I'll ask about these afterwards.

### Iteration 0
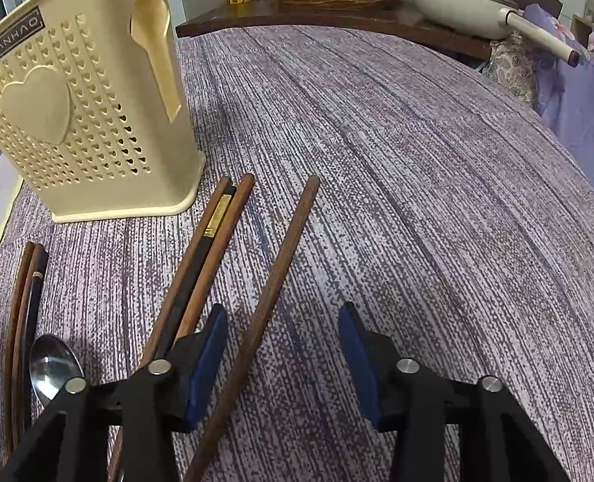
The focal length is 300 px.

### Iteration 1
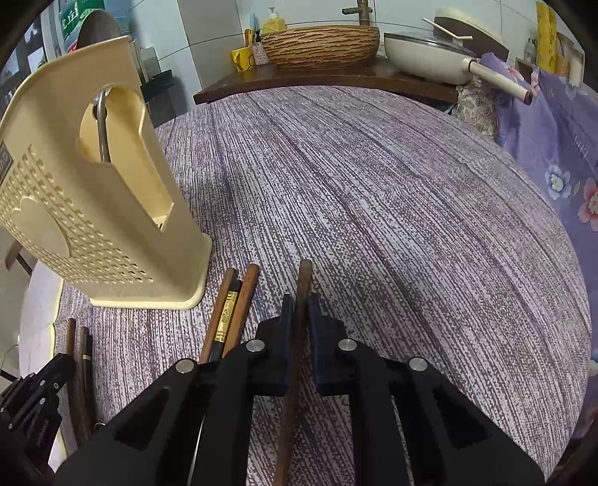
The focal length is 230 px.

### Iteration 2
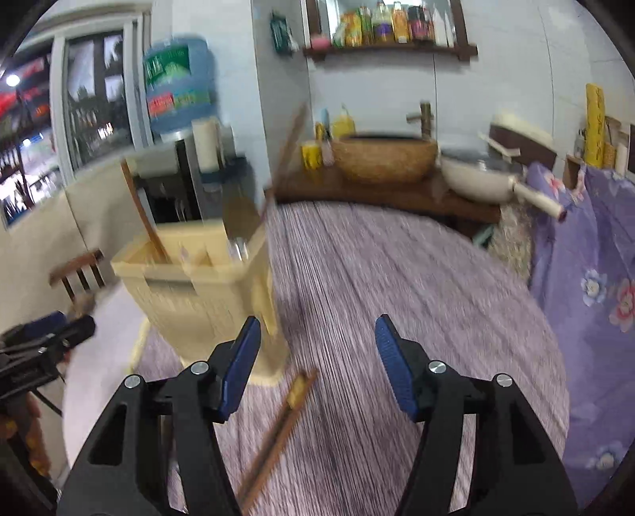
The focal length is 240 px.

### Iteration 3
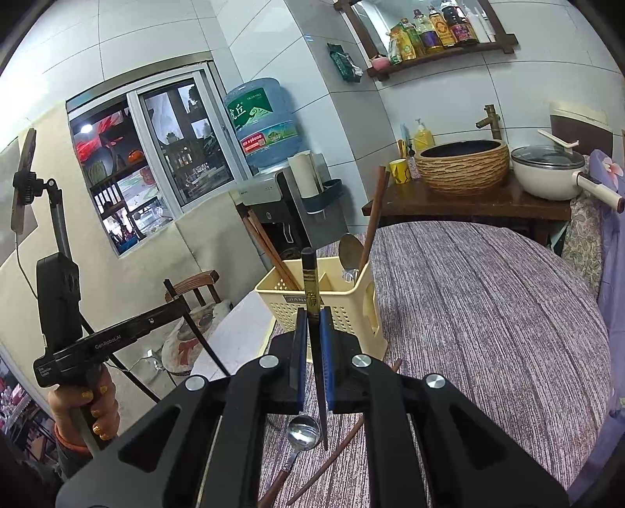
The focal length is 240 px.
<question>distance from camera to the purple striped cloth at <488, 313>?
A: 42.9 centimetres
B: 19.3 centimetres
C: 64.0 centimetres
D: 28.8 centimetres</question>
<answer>D</answer>
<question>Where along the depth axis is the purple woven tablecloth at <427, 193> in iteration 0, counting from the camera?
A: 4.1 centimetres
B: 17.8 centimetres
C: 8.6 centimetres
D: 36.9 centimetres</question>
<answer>B</answer>
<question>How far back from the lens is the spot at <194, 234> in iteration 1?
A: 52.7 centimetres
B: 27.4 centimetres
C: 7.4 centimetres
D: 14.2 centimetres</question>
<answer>D</answer>
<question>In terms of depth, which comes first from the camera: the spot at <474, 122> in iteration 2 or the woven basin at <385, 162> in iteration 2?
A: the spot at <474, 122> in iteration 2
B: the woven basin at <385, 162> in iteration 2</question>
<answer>B</answer>
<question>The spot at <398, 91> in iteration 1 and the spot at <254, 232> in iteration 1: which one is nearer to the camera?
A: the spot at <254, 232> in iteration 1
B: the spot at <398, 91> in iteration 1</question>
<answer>A</answer>
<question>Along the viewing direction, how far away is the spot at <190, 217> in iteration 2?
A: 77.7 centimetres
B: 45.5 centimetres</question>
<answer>A</answer>
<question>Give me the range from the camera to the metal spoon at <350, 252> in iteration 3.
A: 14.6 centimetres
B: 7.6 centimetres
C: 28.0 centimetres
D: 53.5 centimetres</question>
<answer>C</answer>
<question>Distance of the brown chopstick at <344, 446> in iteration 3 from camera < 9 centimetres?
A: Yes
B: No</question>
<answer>B</answer>
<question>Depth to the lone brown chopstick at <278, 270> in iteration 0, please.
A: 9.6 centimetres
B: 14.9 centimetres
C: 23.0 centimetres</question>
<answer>B</answer>
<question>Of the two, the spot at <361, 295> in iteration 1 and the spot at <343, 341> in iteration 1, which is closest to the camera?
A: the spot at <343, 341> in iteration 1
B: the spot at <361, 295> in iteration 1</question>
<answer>A</answer>
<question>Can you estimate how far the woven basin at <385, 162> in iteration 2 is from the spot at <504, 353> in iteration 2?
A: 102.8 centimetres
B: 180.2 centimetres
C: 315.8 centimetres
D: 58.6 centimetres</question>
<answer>D</answer>
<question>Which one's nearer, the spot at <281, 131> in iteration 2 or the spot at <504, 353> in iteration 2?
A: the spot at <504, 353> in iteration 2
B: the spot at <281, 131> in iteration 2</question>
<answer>A</answer>
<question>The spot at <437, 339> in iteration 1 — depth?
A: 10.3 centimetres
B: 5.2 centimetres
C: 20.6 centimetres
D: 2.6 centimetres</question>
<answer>A</answer>
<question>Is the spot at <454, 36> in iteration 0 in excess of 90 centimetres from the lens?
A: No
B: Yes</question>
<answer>A</answer>
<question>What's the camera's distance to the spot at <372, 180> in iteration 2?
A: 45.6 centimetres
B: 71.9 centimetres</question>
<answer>B</answer>
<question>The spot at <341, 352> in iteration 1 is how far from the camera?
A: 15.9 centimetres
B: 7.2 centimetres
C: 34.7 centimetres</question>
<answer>B</answer>
